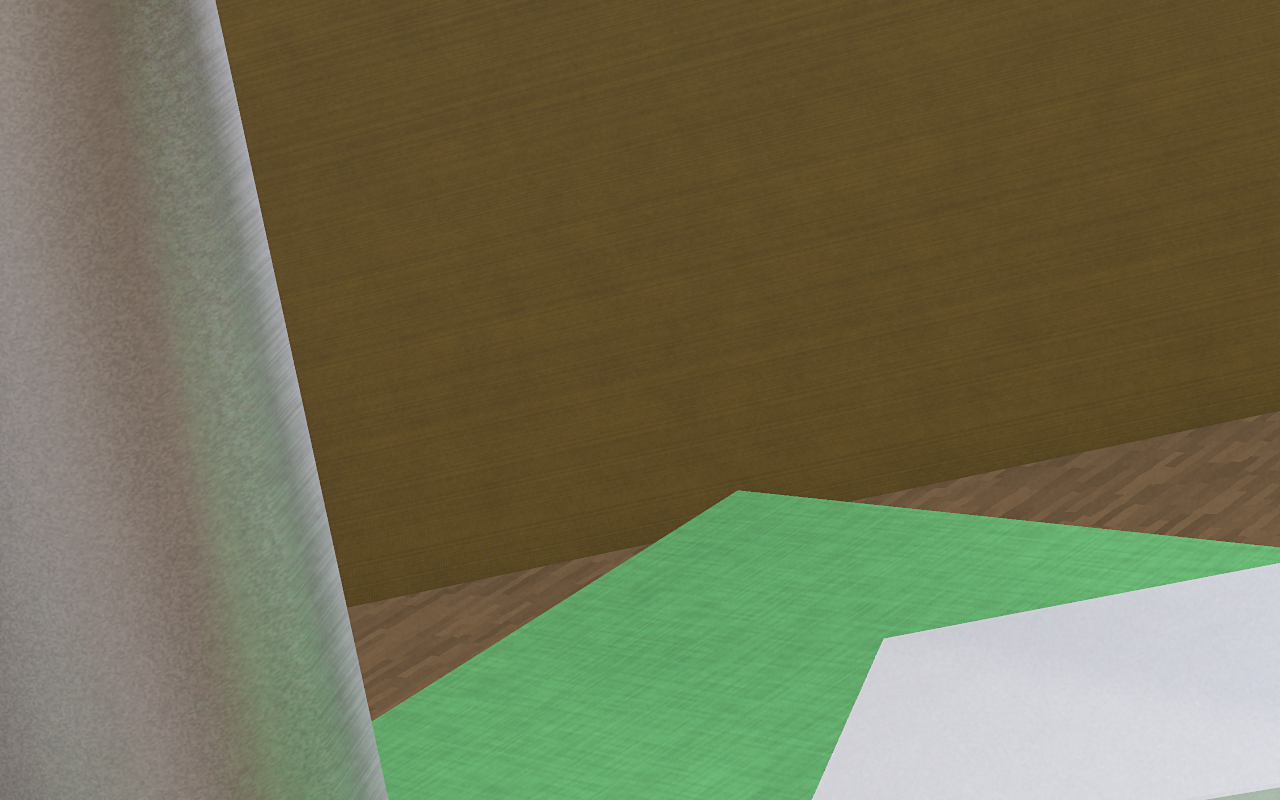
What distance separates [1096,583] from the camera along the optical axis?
125.0 cm

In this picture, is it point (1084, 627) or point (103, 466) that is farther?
point (1084, 627)

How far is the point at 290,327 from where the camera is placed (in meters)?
4.01

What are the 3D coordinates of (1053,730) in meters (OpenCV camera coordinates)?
(0.111, 0.088, 0.922)

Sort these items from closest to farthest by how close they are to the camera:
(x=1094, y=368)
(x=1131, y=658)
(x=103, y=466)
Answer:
(x=103, y=466)
(x=1131, y=658)
(x=1094, y=368)

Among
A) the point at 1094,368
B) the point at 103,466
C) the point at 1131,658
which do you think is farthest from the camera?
the point at 1094,368

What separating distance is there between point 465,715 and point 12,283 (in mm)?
883

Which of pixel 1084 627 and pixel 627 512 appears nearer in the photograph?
pixel 1084 627

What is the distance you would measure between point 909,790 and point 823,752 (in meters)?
0.28

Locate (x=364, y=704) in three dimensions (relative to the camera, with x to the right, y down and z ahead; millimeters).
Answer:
(-41, 46, 518)

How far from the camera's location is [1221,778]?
0.86m

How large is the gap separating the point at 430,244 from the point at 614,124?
27.1cm

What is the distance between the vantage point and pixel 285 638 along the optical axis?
0.49 m

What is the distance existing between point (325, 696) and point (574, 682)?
0.82 meters

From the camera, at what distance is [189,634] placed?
18.97 inches

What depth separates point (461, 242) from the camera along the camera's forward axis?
3.91 m

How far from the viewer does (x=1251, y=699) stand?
901 millimetres

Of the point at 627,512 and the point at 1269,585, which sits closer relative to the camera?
the point at 1269,585

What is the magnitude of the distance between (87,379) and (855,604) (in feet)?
2.81

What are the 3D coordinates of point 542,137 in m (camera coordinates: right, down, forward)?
(-0.108, -0.292, 3.833)

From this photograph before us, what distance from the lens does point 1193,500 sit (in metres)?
3.58

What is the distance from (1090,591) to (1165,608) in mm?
274

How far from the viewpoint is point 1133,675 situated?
93.8cm
